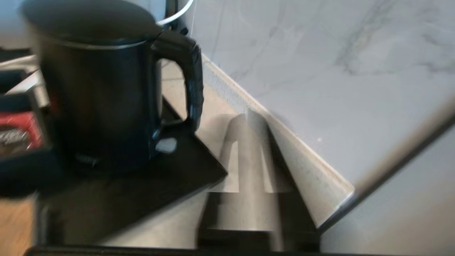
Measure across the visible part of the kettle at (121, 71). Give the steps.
Physical size: about 15.9 cm
Opposite edges: (47, 93), (200, 49)
Size in the image = sqrt((200 - 47)^2 + (93 - 49)^2) = 159 px
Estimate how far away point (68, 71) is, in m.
0.203
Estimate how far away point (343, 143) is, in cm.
32.6
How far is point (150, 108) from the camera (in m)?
0.282
